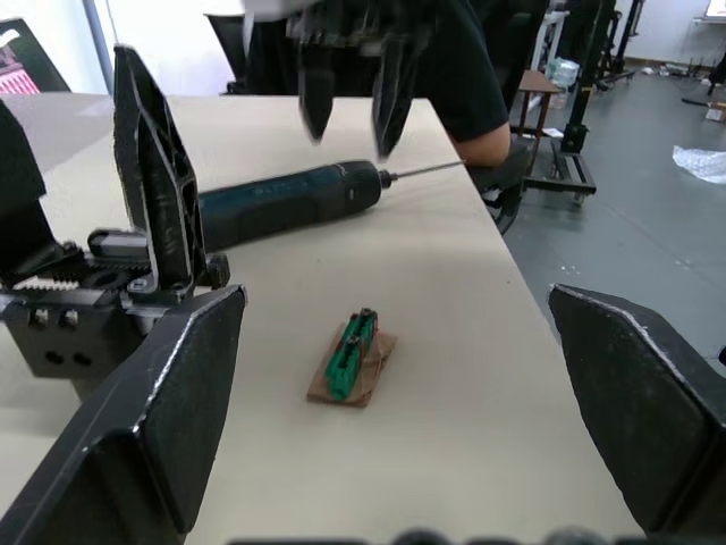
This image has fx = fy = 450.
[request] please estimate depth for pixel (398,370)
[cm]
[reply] The camera is 21.2 centimeters from pixel (398,370).
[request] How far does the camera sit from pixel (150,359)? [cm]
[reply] Around 6.7 centimeters.
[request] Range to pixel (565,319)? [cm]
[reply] Roughly 9.5 centimeters from the viewpoint.
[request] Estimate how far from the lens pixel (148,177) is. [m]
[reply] That's 0.134 meters.
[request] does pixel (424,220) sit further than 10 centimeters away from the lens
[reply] Yep.
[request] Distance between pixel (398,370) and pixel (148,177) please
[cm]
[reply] Just about 13.5 centimeters.
